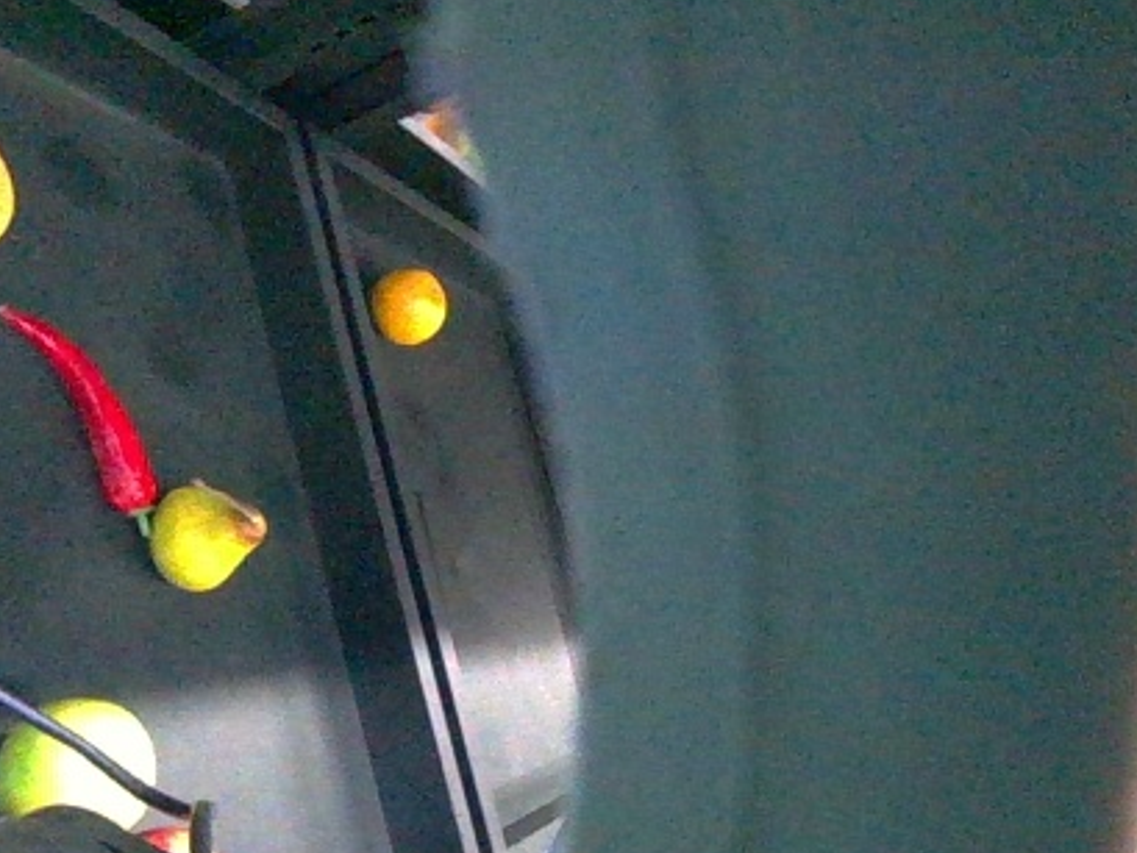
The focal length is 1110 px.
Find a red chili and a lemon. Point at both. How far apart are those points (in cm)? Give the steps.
Red chili: at (126, 473), depth: about 72.0 cm
Lemon: at (207, 534), depth: about 73.1 cm
Gap in the image plane: about 6.3 cm
Depth gap = 73.1 - 72.0 = 1.1 cm
Total distance = sqrt(gap in the image plane^2 + depth gap^2) = sqrt(6.3^2 + 1.1^2) = 6.4 cm
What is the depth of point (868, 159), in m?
0.066
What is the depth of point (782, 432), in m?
0.073
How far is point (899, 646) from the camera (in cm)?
7.4
